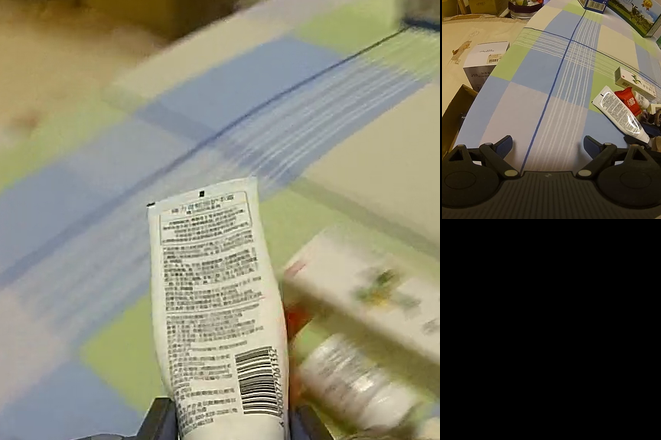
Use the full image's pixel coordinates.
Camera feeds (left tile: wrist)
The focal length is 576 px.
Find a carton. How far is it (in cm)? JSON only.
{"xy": [419, 320], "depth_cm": 23.3}
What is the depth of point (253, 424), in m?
0.136
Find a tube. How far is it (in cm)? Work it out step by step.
Location: (220, 317)
Edges: (162, 381), (287, 358)
Size in pixels = √((287 − 162)² + (381 − 358)²) = 127 px
True size ≈ 3.4 cm
Depth = focal length × true size ÷ size in pixels = 576 × 3.4 ÷ 127 = 15.4 cm
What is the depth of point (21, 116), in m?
0.958
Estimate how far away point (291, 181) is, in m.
0.340
